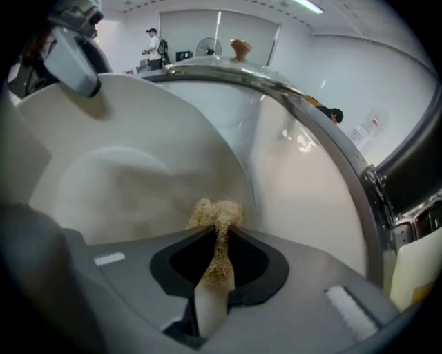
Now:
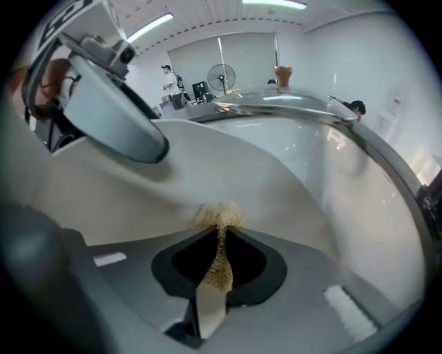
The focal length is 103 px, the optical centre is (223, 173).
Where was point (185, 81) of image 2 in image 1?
[170, 47]
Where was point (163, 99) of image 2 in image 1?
[141, 63]
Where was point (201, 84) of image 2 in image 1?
[186, 53]
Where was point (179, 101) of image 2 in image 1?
[159, 66]
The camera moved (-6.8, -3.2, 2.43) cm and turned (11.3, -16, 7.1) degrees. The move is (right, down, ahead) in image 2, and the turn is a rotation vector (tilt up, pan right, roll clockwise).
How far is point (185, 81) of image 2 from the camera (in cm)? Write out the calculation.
Match in image 1: (170, 47)
Lens distortion: too large to triangulate
Estimated depth ≈ 253.0 cm
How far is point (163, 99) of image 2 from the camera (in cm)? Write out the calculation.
Match in image 1: (141, 63)
Lens distortion: too large to triangulate
Estimated depth ≈ 267.6 cm
